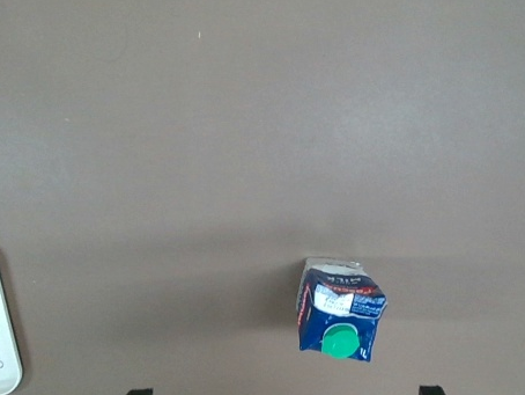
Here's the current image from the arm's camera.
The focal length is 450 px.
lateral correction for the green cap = right
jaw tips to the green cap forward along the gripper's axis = 0.229 m
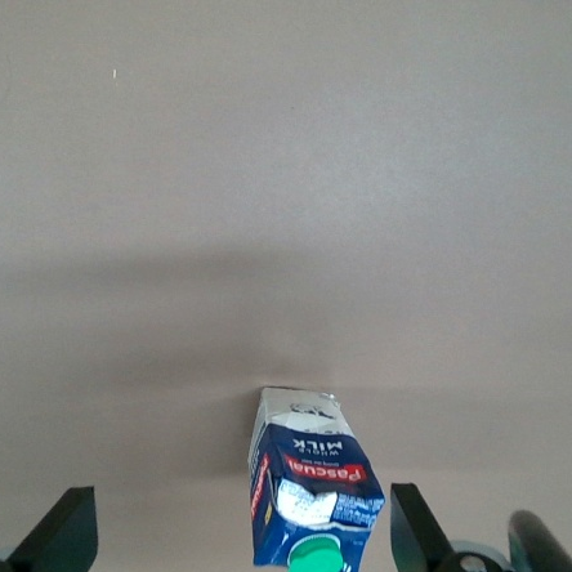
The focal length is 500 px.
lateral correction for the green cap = right
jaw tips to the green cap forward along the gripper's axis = 0.116 m
